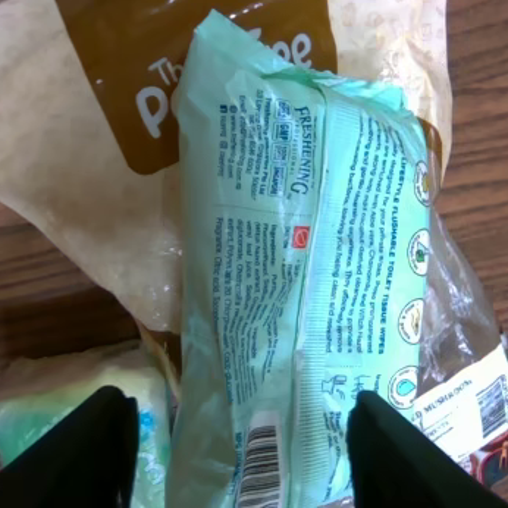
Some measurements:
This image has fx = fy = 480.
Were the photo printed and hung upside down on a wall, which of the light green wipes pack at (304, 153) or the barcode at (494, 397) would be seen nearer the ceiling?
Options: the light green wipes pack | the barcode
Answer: the barcode
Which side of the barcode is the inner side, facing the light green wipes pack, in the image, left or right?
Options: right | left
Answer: left
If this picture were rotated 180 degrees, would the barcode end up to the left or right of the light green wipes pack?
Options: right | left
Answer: left
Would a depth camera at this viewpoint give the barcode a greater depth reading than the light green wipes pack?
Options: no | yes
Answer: yes
